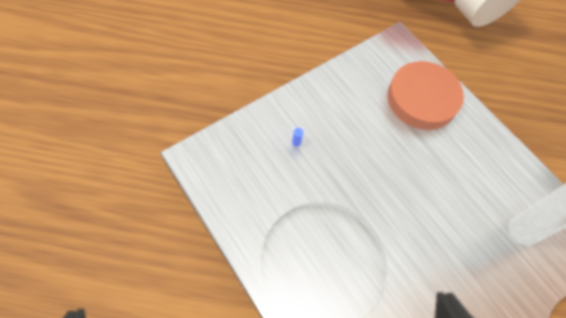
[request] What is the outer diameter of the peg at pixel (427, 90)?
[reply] 3 cm
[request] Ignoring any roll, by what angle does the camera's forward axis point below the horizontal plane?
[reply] 65°
